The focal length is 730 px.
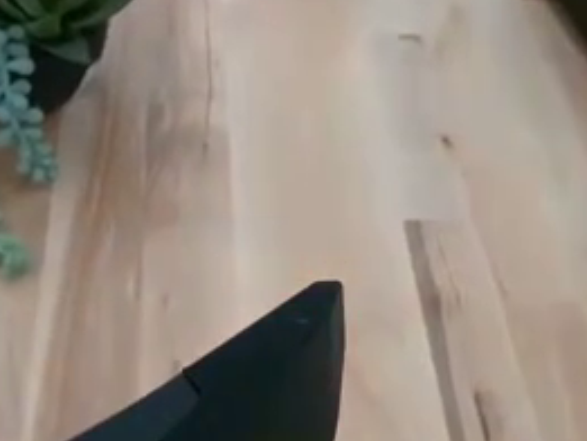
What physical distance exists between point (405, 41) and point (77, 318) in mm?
271

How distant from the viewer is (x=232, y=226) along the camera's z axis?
38.8cm

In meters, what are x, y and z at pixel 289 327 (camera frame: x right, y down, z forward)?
(0.000, 0.013, 0.090)

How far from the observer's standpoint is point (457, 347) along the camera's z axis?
354 mm

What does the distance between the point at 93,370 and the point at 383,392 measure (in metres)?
0.127

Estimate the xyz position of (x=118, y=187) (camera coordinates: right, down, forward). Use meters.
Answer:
(-0.087, -0.017, 0.397)

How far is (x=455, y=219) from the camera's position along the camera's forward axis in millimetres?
401

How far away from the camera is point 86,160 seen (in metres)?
0.405

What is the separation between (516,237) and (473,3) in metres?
0.209

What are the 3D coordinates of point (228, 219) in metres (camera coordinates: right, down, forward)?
(-0.031, -0.001, 0.390)

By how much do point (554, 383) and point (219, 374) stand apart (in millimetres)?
307

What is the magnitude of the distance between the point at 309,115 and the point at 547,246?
0.159 metres

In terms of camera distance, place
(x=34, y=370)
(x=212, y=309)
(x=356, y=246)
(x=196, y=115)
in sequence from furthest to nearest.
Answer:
(x=196, y=115)
(x=356, y=246)
(x=212, y=309)
(x=34, y=370)

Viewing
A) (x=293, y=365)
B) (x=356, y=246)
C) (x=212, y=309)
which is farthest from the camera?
(x=356, y=246)

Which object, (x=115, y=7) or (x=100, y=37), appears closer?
(x=115, y=7)

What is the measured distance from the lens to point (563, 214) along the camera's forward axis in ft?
1.341

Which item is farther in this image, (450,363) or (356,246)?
(356,246)

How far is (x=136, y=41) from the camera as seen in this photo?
0.462 m

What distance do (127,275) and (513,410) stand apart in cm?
19.4

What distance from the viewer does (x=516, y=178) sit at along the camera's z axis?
42.1cm

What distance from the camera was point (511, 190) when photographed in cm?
41.6

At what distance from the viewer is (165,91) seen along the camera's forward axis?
43.9cm

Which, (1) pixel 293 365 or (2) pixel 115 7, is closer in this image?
(1) pixel 293 365
